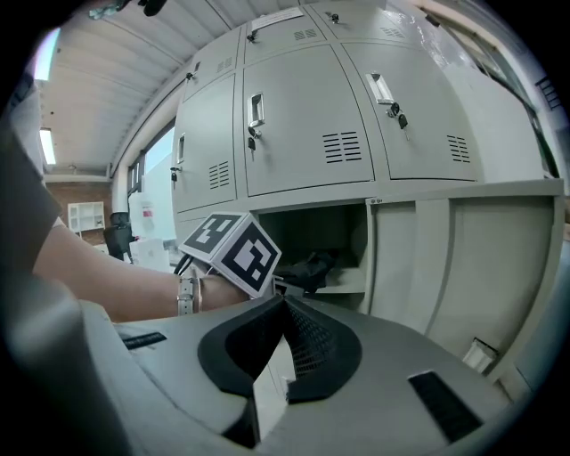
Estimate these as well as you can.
Camera distance of pixel <171, 254>, in centimetres?
154.8
Depth comparison between pixel <261, 203> and pixel <332, 236>: which is farther?
pixel <332, 236>
From this vantage point, how far off is pixel <209, 126>, in centimetres?
30.0
Find the depth of pixel <232, 317>. Report lengths in centimetres.
7.0
Checking: how far is pixel <370, 227> from my camera right now, in centimetres?
22.2
Give me the depth of pixel <371, 197>. Report lengths in centimetres.
21.8
Let me check the distance from pixel <371, 197> to pixel <232, 317>. Report lengths in centimetres.
26.4
